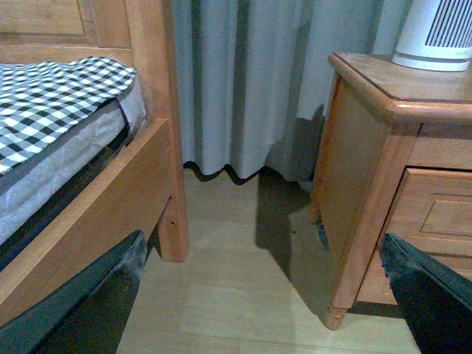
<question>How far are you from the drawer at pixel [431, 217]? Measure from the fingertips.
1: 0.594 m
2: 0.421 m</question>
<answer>2</answer>
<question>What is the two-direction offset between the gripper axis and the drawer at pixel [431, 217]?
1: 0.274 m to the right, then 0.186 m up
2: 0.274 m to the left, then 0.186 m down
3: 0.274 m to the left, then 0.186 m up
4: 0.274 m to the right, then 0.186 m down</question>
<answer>4</answer>
